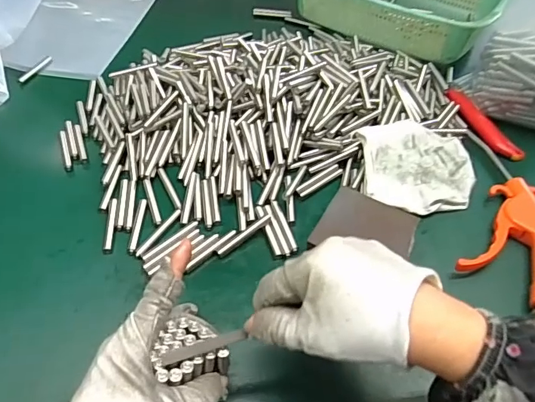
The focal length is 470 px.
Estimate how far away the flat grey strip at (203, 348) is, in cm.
29.0
